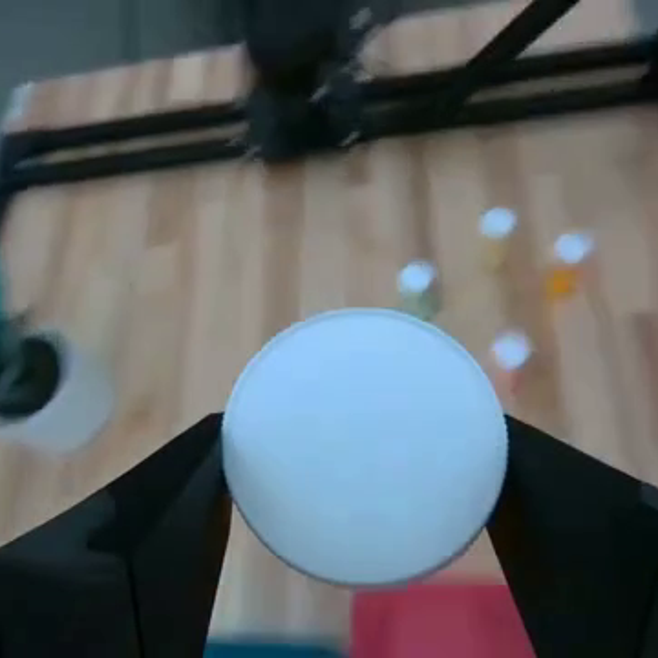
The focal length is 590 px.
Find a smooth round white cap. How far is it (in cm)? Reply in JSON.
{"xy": [366, 421], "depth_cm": 9.2}
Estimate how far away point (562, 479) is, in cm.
7.6
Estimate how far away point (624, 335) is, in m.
0.488
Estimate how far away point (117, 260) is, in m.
0.631
